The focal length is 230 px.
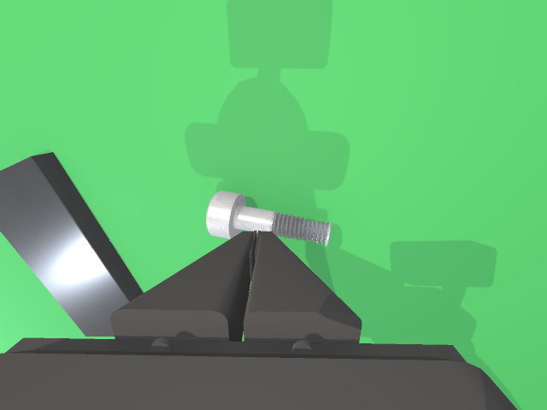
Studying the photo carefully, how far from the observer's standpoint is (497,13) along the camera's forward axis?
0.121m

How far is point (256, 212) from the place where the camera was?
18.0 cm

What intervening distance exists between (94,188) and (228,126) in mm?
169

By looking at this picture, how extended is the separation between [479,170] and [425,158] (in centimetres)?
3.4

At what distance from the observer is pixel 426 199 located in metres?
0.168

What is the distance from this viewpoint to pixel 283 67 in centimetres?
15.5

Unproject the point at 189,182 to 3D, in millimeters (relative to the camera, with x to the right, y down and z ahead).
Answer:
(-77, -21, 210)

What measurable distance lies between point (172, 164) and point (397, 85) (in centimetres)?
18.3

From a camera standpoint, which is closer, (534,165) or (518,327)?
(534,165)

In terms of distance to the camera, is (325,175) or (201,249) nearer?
(325,175)

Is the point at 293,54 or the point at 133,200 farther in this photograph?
the point at 133,200

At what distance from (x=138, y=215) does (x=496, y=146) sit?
0.302 m

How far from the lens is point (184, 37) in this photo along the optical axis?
0.162 m

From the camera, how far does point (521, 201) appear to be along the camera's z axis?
6.05 inches

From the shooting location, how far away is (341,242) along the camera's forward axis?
198 mm

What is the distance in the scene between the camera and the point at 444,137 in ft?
0.491

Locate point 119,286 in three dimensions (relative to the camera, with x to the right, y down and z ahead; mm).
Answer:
(-179, 95, 268)
